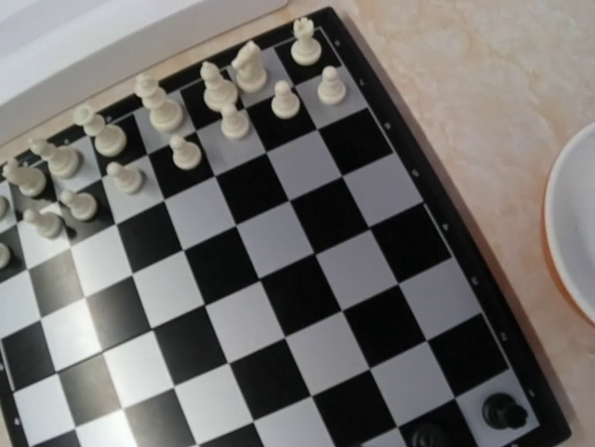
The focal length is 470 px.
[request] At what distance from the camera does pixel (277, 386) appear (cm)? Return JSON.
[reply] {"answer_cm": 22.8}
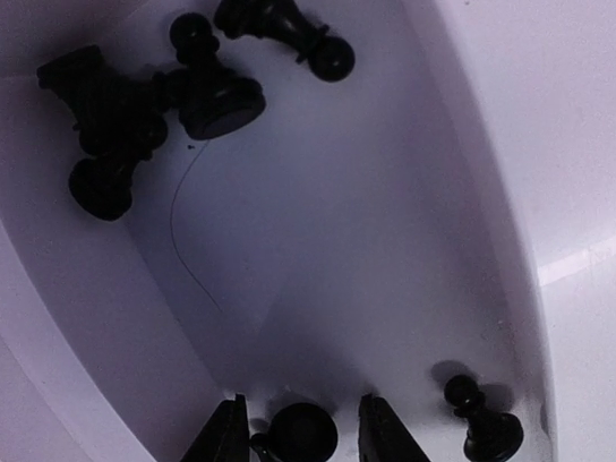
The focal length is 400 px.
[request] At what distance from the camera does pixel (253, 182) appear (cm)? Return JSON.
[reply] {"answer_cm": 8.2}
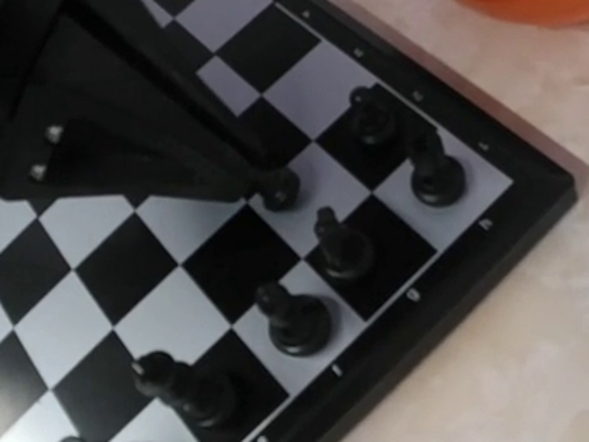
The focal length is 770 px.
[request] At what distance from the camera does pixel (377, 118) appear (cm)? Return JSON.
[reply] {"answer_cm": 25.3}
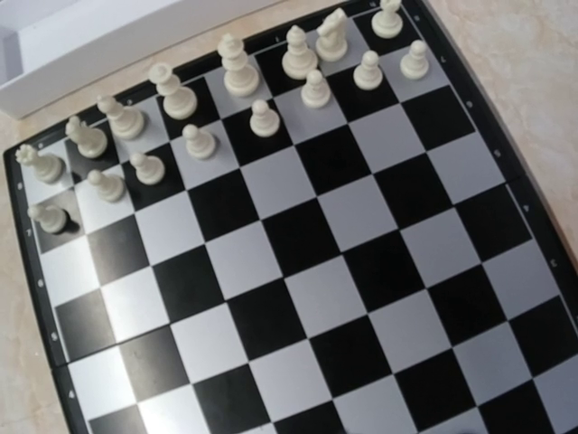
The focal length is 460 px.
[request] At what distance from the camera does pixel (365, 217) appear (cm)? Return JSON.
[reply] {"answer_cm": 23.2}
